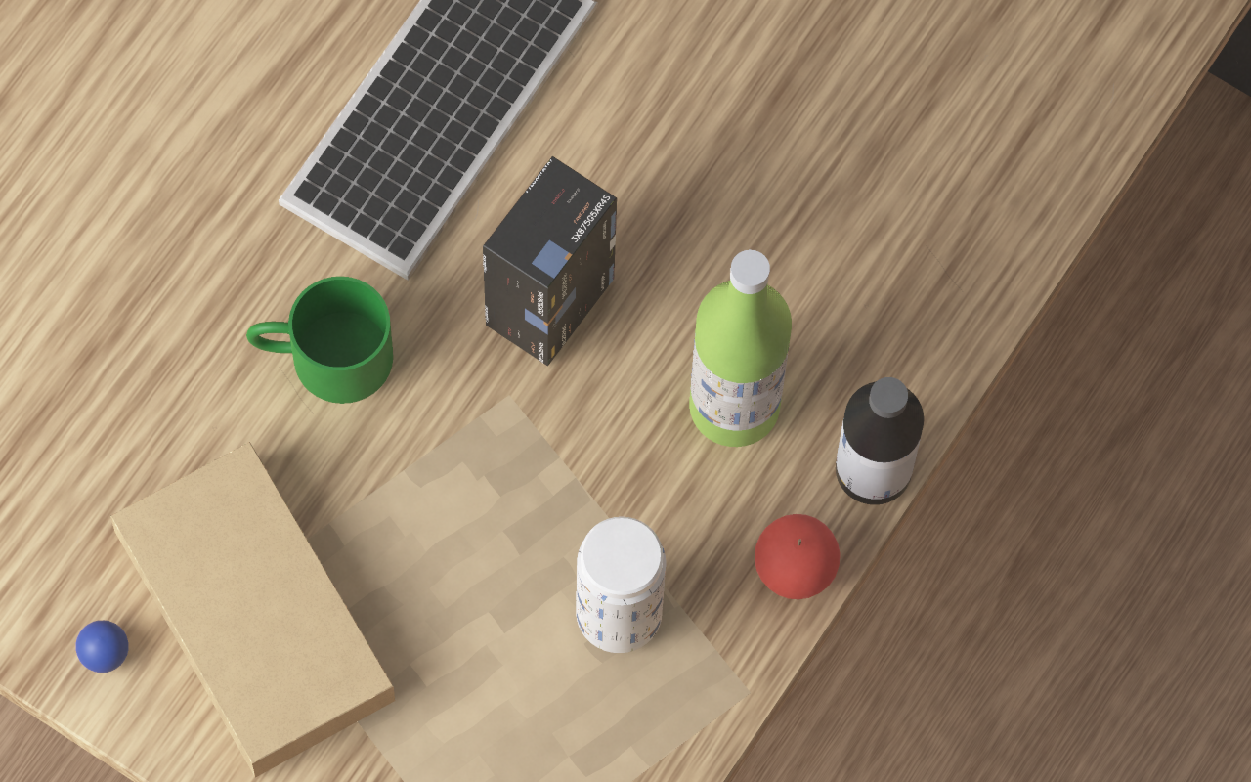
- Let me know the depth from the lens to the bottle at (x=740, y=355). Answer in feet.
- That's 11.2 feet.
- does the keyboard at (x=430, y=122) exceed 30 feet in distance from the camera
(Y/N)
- N
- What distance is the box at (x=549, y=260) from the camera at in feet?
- Looks like 11.4 feet.
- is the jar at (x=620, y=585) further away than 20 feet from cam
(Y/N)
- N
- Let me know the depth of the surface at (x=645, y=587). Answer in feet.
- The camera is 11.2 feet from the surface at (x=645, y=587).
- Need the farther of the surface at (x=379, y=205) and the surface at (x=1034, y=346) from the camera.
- Farther: the surface at (x=1034, y=346)
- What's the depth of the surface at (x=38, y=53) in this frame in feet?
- Its depth is about 12.2 feet.
